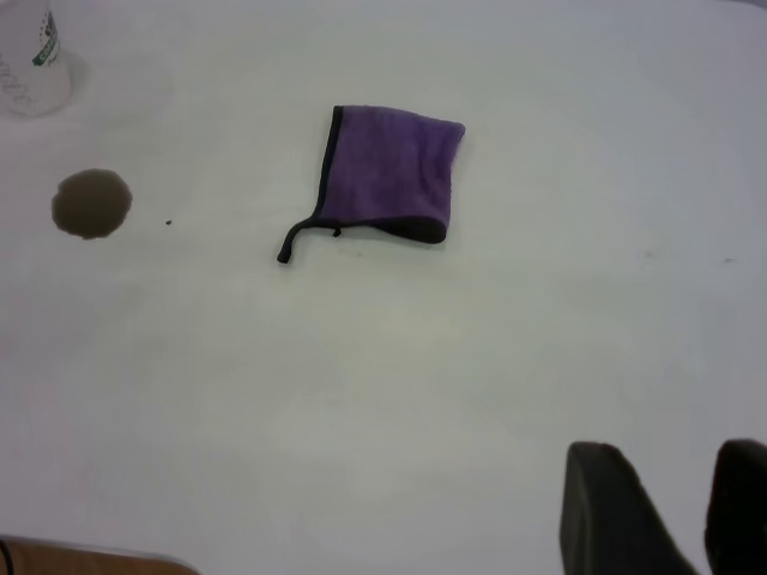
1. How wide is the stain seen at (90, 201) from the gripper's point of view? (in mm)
60
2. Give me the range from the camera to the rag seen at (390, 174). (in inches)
22.8
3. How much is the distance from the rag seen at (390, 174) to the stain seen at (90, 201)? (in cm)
23.5
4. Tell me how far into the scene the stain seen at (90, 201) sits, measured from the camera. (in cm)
57.3
